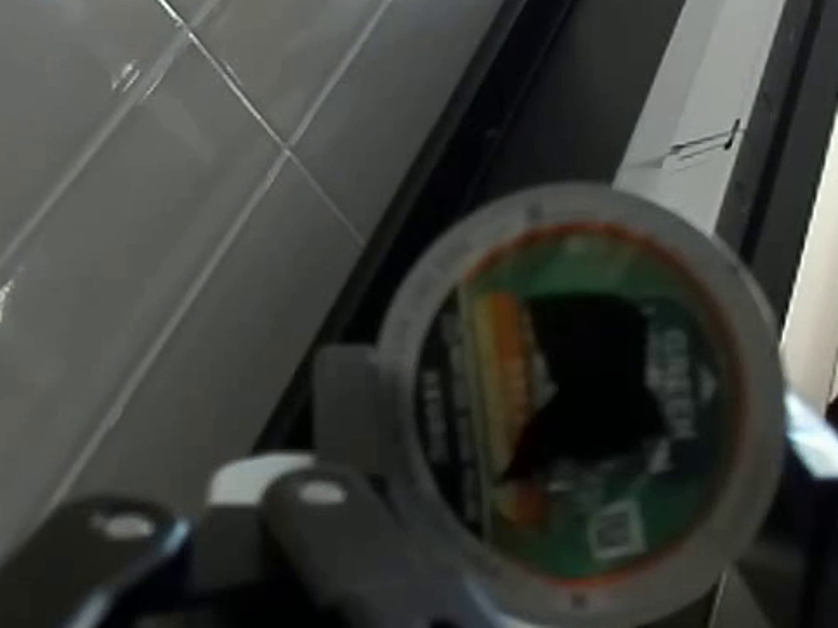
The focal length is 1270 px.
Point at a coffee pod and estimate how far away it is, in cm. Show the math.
Location: (594, 552)
Endpoints: (418, 260), (748, 542)
Size in the image = √((748 − 418)² + (542 − 260)²) = 434 px
Actual size ≈ 4.8 cm
Depth = focal length × actual size / size in the image = 1270 × 4.8 / 434 = 14.0 cm
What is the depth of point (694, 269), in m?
0.144
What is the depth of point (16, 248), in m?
0.627
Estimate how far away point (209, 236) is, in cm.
71.8
